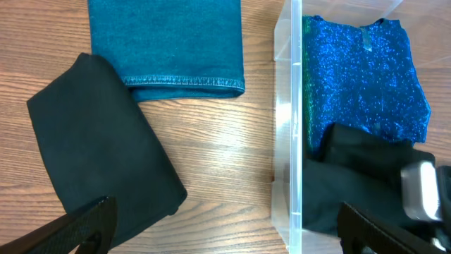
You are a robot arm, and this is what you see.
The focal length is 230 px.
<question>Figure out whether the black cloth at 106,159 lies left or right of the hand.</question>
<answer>left</answer>
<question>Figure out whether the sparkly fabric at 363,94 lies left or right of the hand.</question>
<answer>right</answer>
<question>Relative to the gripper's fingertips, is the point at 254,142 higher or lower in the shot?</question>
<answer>higher</answer>
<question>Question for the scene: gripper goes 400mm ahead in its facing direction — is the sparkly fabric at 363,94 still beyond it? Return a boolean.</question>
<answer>false</answer>
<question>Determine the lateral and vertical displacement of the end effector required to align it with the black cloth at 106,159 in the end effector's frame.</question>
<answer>15.7cm to the left; 9.5cm down</answer>
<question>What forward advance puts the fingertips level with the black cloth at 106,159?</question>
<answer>17.7cm</answer>
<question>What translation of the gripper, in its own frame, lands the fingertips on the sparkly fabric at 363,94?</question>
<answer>21.4cm to the right; 3.8cm down; 27.1cm forward</answer>
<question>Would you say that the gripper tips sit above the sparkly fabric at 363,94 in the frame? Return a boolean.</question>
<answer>false</answer>
